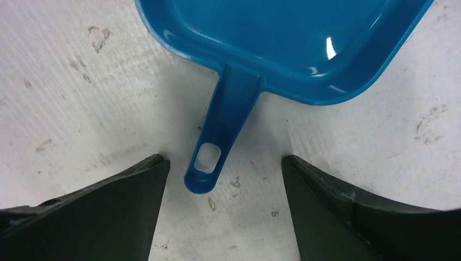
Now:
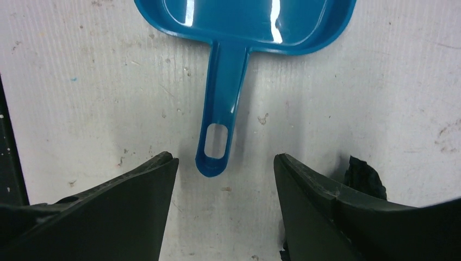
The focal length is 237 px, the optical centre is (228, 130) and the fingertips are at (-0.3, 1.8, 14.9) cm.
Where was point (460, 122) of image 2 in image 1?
[434, 111]
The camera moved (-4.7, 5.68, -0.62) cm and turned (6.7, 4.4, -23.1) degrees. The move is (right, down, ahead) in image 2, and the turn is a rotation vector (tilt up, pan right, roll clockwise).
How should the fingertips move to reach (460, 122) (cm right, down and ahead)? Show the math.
Same point in image 1: (434, 111)
Lens distortion: small
Without the rotation = (434, 111) rotated by (-6.7, -4.4, 23.1) degrees = (394, 214)
Parallax in y = 214 − 122 = 92 px
Pixels from centre = 214 − 130 = 84 px
Depth = (focal length × move down − pixels from centre × move ahead) ÷ parallax = (237 × 5.68 − 84 × (-0.62)) ÷ 92 = (1346.16 − (-52.08)) ÷ 92 = 1398.24 ÷ 92 = 15.2 cm
Right of the camera ≈ 15.1 cm
Down from the camera ≈ -0.5 cm
Offset = (right, down, depth) − fingertips = (15.1, -0.5, 15.2) − (-0.3, 1.8, 14.9) = (15.4, -2.3, 0.3) cm
Between the fingers? no
